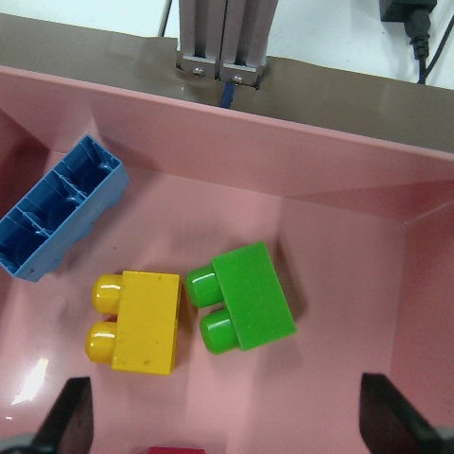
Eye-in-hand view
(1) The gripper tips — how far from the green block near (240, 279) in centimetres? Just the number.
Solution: 13.1
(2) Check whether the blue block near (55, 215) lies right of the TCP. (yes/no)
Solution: No
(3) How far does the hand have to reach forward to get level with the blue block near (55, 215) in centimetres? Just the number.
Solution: 14.8
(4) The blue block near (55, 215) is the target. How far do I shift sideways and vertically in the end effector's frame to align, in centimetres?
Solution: left: 10.5, then up: 5.0
